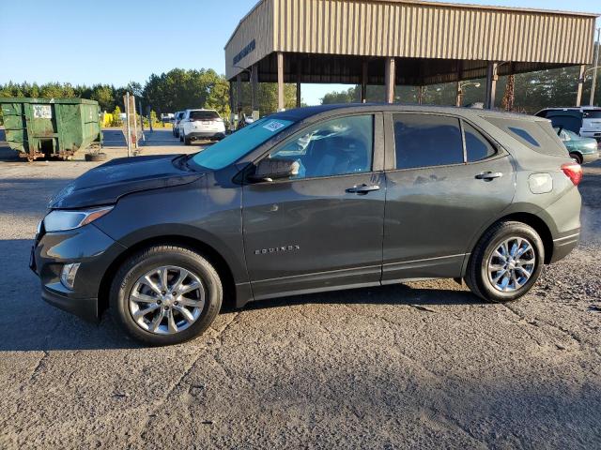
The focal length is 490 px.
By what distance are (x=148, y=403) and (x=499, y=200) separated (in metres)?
3.15

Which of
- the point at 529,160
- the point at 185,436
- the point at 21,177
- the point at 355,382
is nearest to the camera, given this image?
the point at 185,436

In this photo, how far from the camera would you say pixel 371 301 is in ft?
14.3

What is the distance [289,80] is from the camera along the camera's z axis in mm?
37031

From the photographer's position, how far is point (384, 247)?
390 cm

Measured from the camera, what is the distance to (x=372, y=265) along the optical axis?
3.90 meters

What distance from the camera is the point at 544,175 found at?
4359 mm

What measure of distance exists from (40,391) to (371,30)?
775 inches

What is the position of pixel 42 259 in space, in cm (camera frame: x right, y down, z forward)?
(-179, 24, 339)

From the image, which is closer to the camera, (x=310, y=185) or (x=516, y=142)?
(x=310, y=185)

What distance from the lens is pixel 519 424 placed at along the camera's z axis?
105 inches

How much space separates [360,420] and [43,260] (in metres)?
2.38

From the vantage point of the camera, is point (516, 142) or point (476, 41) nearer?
point (516, 142)

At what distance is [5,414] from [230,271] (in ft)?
5.23

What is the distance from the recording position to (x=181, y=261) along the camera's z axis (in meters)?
3.42

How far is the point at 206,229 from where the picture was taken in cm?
342

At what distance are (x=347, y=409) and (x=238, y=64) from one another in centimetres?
2835

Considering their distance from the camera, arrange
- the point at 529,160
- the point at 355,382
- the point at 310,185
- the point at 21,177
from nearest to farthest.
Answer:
the point at 355,382 < the point at 310,185 < the point at 529,160 < the point at 21,177

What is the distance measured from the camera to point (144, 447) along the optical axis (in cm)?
244

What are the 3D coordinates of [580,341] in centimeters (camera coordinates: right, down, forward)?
(209, 87, 365)

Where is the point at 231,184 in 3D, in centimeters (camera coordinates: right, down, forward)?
(-50, -30, 354)

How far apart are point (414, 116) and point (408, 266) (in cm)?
126

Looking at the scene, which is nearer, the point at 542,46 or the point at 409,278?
the point at 409,278
